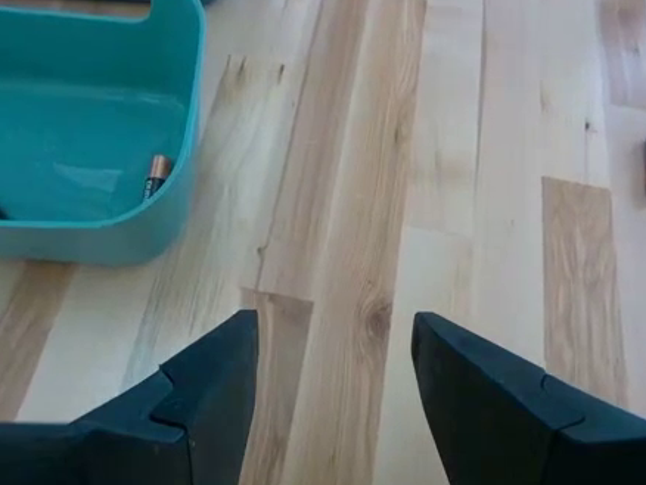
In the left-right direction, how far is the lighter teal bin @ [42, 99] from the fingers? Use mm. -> left 169 mm
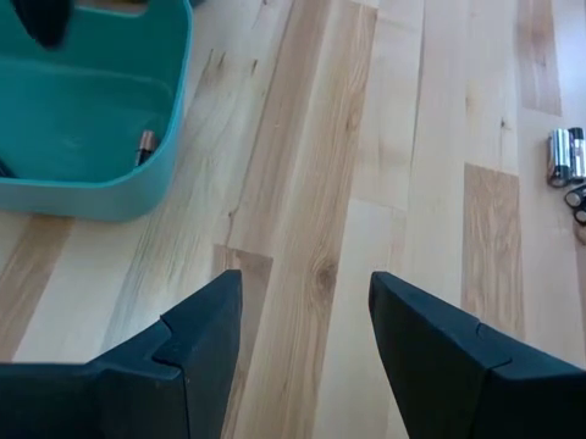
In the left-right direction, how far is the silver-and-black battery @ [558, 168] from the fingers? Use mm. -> right 212 mm
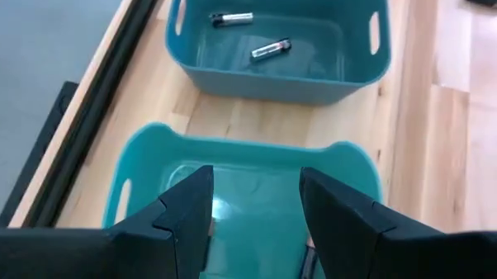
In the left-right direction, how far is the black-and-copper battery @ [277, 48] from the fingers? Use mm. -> right 39 mm
